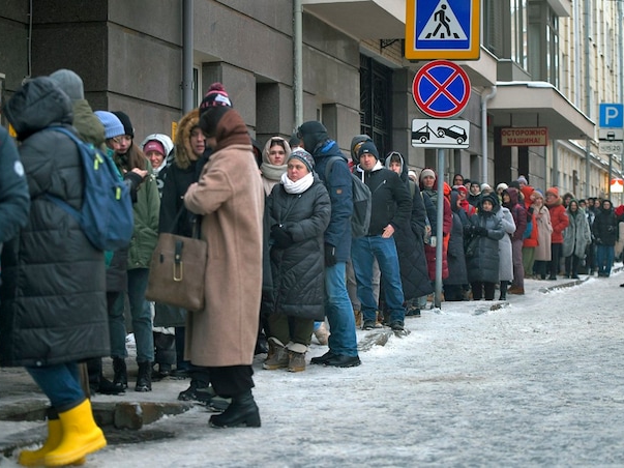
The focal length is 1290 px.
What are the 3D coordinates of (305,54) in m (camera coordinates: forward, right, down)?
(18.05, -0.09, -2.52)

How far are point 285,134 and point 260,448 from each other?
11.3 meters

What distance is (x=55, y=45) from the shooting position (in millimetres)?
12358

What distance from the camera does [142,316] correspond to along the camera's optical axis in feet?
27.0

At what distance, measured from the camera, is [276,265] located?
9256 mm

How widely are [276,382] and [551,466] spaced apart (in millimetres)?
3488

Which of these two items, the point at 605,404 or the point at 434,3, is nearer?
the point at 605,404

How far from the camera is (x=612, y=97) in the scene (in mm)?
63258

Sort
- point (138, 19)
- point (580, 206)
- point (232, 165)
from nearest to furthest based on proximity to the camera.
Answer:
point (232, 165), point (138, 19), point (580, 206)

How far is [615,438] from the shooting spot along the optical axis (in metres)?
6.43

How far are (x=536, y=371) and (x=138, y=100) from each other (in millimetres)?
5512

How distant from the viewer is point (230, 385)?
6.91 m

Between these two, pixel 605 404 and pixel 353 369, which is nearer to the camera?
pixel 605 404

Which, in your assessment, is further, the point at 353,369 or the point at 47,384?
the point at 353,369

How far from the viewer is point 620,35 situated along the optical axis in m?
56.9

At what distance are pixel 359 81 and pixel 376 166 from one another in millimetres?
9104

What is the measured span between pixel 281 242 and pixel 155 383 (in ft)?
4.43

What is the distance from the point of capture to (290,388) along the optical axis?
8640 mm

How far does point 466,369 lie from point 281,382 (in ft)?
5.02

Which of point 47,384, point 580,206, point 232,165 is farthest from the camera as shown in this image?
point 580,206

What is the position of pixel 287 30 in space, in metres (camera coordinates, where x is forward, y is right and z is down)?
(17.39, -0.34, -2.75)

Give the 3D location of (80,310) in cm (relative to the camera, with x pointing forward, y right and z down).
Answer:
(559, -101, 33)

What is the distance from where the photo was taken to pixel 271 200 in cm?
940
